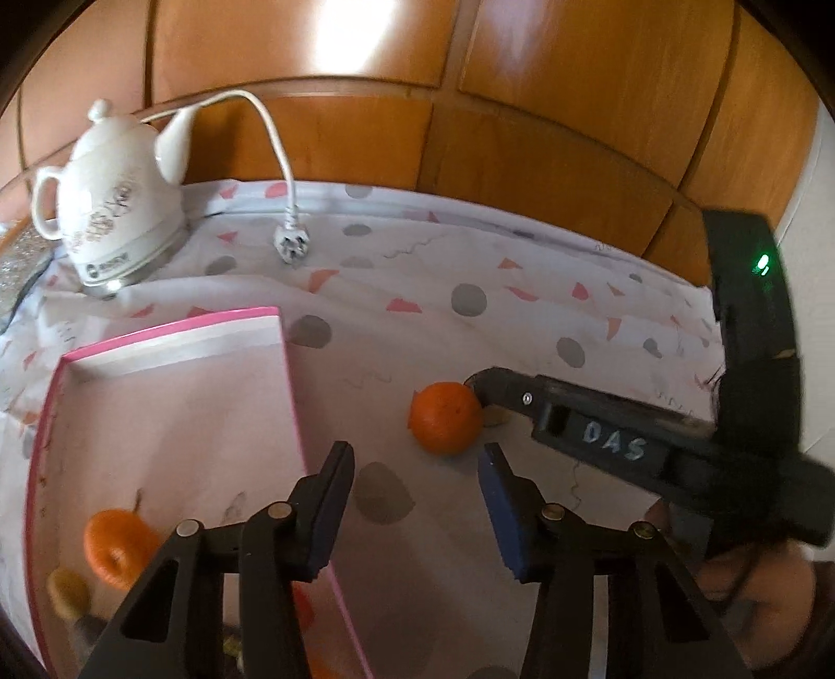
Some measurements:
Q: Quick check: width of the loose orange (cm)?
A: ~3.9 cm
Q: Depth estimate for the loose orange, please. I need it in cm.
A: ~15.6 cm
